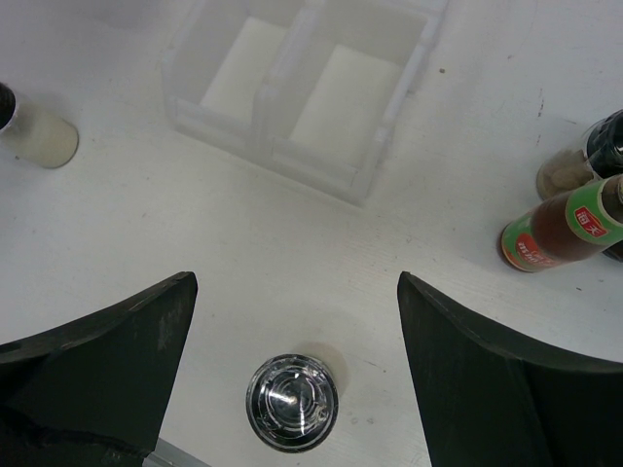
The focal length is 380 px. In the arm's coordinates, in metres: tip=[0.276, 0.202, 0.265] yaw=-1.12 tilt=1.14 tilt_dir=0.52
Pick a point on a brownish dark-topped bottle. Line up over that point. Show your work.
Brownish dark-topped bottle: at (576, 224)
Going straight down, the gripper lands at: (342, 313)
Gap right in the picture ≈ 0.164 m
Gap up in the picture ≈ 0.050 m
Picture right, in the arm's axes = (cos(yaw), sin(yaw)) = (cos(-1.12), sin(-1.12)) = (0.436, -0.900)
Picture up, in the arm's axes = (-sin(yaw), cos(yaw)) = (0.900, 0.436)
Move = gap right × picture right + gap up × picture up = 0.164 × (0.436, -0.900) + 0.050 × (0.900, 0.436) = (0.117, -0.126) m
Goal = tip + move = (0.276, 0.202) + (0.117, -0.126) = (0.393, 0.076) m
Distance to move = √(0.117² + (-0.126)²) = 0.172 m
Lined up before moving (within 0.02 m)? 0.172 ≥ 0.02, so no
